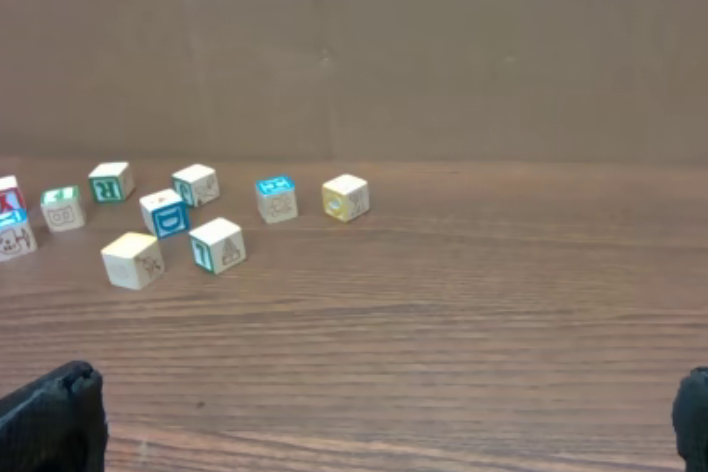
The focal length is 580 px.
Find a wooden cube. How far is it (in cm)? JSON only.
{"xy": [131, 257], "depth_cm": 42.9}
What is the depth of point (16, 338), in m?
0.40
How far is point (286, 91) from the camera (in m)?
0.63
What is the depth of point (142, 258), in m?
0.44
